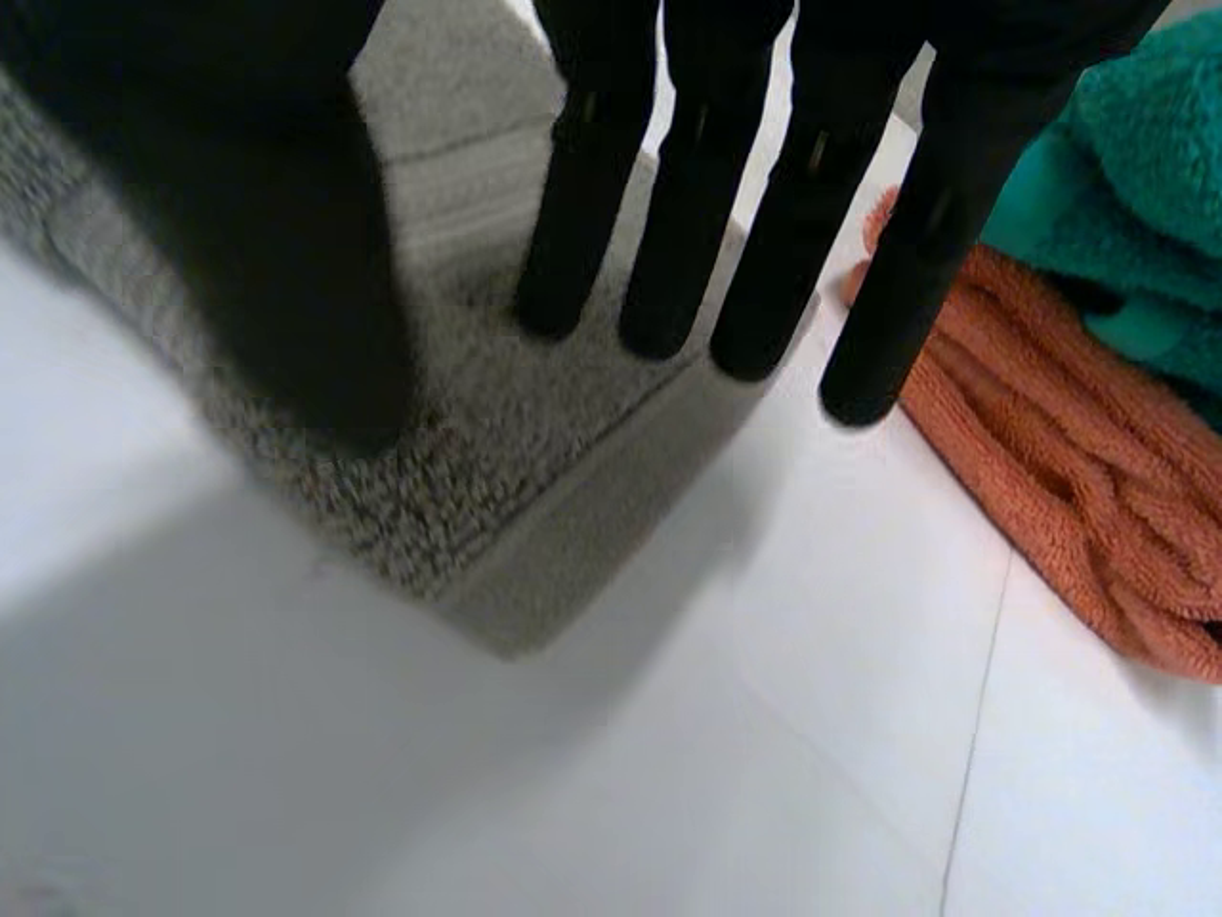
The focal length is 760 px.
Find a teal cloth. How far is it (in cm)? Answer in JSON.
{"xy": [1110, 201], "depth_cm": 20.0}
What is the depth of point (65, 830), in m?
0.094
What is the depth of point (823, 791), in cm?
15.9
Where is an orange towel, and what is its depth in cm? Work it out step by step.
Position in the image: (1075, 449)
Endpoints: (1021, 551), (1165, 390)
Apparent size = √((1165 − 1021)² + (551 − 390)²) = 216 px
Physical size ≈ 6.6 cm
Distance = focal length × physical size / apparent size = 760 × 6.6 / 216 = 23.2 cm
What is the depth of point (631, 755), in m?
0.141
